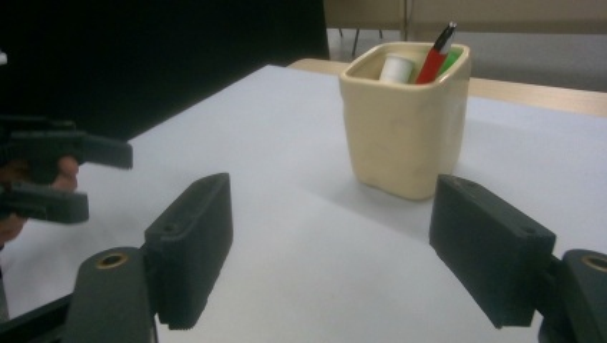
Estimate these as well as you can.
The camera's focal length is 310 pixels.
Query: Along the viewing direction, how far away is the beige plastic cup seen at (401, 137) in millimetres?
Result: It's roughly 232mm from the lens.
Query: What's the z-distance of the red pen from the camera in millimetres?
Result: That's 191mm.
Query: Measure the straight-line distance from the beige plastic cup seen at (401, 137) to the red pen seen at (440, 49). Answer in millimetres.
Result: Estimated: 66mm.
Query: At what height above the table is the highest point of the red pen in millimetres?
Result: It reaches 143mm.
